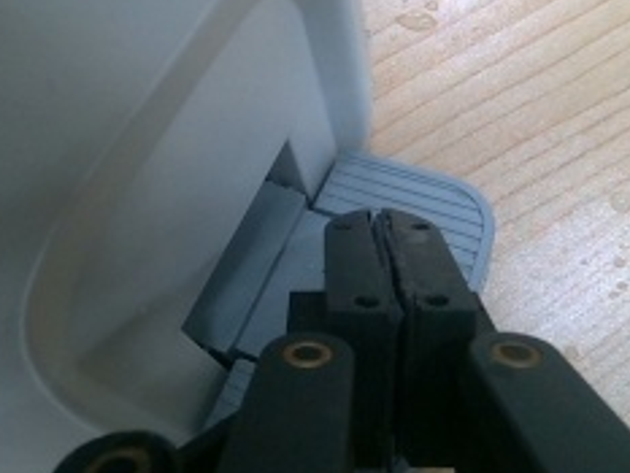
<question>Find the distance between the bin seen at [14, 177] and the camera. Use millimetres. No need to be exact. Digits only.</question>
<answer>47</answer>
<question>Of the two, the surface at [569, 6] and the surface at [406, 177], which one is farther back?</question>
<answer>surface at [569, 6]</answer>
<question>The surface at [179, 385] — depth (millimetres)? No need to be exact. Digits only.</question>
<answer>85</answer>
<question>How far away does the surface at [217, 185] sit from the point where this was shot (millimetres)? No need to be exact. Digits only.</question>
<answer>89</answer>
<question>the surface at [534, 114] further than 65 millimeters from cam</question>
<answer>yes</answer>
